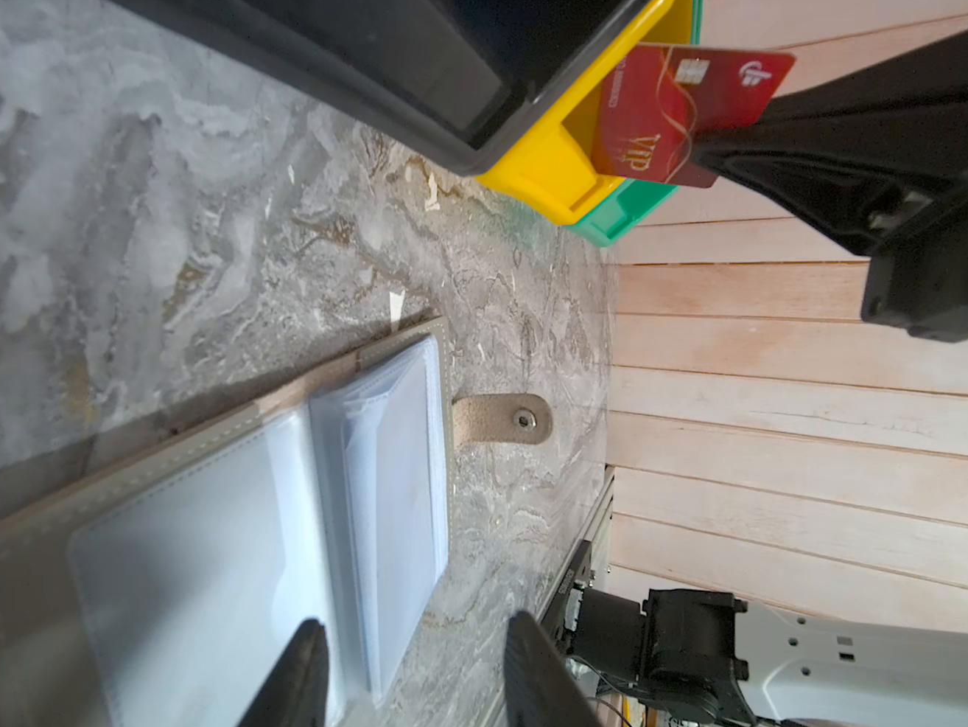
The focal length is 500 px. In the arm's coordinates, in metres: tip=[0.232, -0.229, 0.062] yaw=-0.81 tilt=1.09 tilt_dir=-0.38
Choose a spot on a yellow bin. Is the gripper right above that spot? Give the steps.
Yellow bin: pixel (545, 174)
Where the gripper would land: (248, 586)
Offset right in the image ≈ 0.113 m
Offset up in the image ≈ 0.107 m
Image right, in the arm's axes = (cos(yaw), sin(yaw)) = (cos(-0.81), sin(-0.81)) = (0.689, -0.724)
Image up, in the arm's axes = (-sin(yaw), cos(yaw)) = (0.724, 0.689)
Move = offset right × image right + offset up × image up = 0.113 × (0.689, -0.724) + 0.107 × (0.724, 0.689) = (0.155, -0.008) m
Target = tip + move = (0.232, -0.229) + (0.155, -0.008) = (0.387, -0.237) m
Length of the move = √(0.155² + (-0.008)²) = 0.155 m
Lined up (within 0.02 m)? 0.155 ≥ 0.02, so no
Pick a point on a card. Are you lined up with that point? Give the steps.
Card: pixel (678, 91)
Where the gripper would land: (248, 586)
Offset right in the image ≈ 0.138 m
Offset up in the image ≈ 0.135 m
Image right, in the arm's axes = (cos(yaw), sin(yaw)) = (cos(-0.81), sin(-0.81)) = (0.689, -0.724)
Image up, in the arm's axes = (-sin(yaw), cos(yaw)) = (0.724, 0.689)
Move = offset right × image right + offset up × image up = 0.138 × (0.689, -0.724) + 0.135 × (0.724, 0.689) = (0.193, -0.007) m
Target = tip + move = (0.232, -0.229) + (0.193, -0.007) = (0.425, -0.236) m
Length of the move = √(0.193² + (-0.007)²) = 0.193 m
Lined up (within 0.02 m)? 0.193 ≥ 0.02, so no
